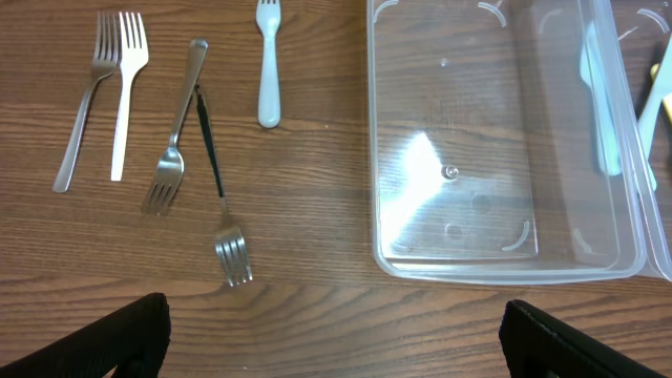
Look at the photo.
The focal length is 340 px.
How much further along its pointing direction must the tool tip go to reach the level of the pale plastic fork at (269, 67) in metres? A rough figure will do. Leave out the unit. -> 0.30
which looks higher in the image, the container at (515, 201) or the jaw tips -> the container at (515, 201)
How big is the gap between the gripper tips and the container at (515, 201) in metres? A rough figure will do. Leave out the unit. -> 0.30
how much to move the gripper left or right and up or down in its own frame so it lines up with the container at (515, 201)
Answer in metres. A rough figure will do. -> right: 0.17 and down: 0.08
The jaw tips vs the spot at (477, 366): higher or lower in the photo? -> higher
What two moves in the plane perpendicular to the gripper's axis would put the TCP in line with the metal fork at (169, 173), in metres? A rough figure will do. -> left: 0.16 and down: 0.06
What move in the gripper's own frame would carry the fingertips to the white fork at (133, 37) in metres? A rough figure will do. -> left: 0.21, up: 0.06 and forward: 0.31
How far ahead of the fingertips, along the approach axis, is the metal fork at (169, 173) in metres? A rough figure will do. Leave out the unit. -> 0.22
